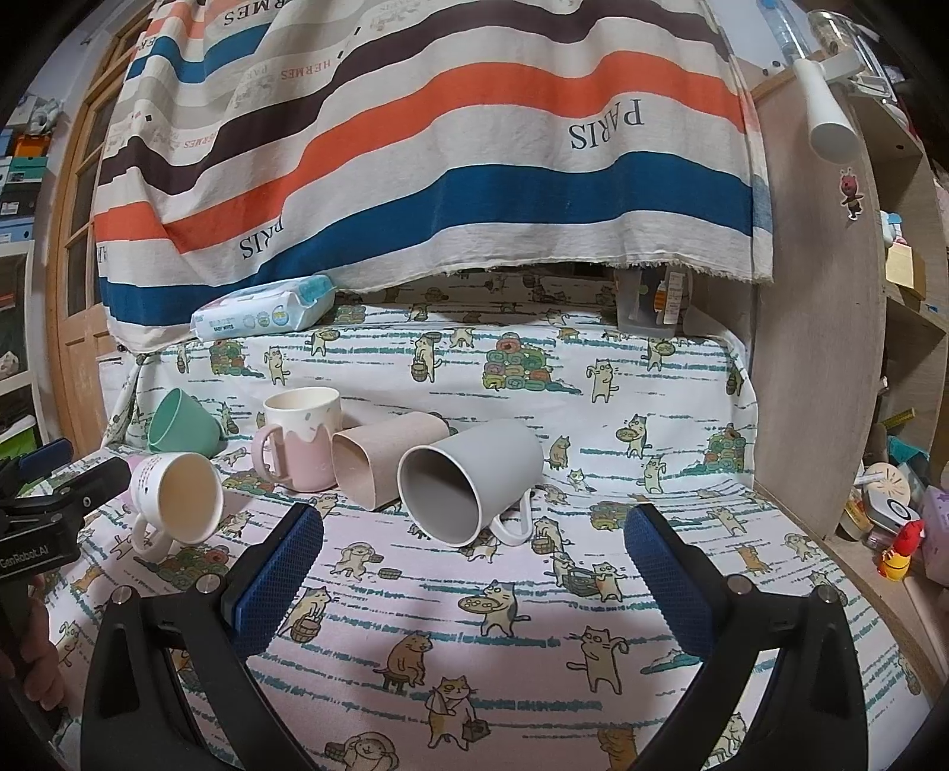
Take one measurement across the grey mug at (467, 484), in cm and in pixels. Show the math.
Actual size ≈ 12.4 cm
Endpoints: (398, 486), (540, 482)
Apparent size = √((540 − 398)² + (486 − 482)²) = 142 px
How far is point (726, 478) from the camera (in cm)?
38.6
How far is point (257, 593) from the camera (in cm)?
6.4
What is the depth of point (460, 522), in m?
0.297
